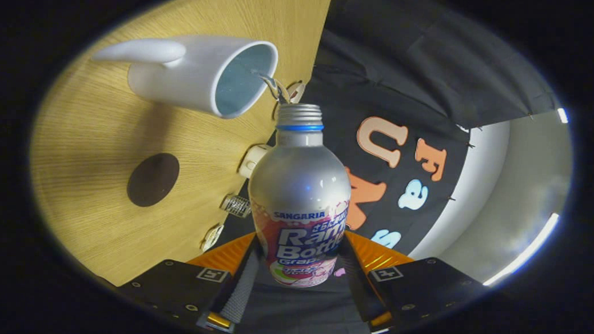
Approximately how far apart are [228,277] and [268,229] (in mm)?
45

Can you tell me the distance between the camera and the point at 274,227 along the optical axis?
10.4 cm

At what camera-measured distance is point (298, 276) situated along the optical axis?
0.118m

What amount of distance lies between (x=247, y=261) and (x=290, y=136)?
92 mm

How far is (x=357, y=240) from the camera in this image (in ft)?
0.396

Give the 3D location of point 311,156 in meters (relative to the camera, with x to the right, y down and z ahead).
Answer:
(0.008, -0.006, 0.100)

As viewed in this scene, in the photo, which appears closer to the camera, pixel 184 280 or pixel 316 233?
pixel 184 280

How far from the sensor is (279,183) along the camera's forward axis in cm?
9.5

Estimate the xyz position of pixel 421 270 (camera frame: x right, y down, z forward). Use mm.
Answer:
(65, 62, 63)

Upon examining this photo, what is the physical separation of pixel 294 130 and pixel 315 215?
0.054 meters

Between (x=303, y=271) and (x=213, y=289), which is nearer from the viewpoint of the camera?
(x=213, y=289)

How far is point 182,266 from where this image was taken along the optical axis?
2.74 inches

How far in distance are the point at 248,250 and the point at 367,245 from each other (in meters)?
0.082

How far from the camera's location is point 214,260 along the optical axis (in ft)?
0.300

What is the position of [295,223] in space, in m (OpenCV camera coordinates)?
(-0.001, 0.036, 0.098)

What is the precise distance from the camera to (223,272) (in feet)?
0.238

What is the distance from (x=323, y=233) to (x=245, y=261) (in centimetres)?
5.3

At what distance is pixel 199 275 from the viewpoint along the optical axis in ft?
0.214

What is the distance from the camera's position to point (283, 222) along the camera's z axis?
0.326 feet

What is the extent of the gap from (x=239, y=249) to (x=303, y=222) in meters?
0.053
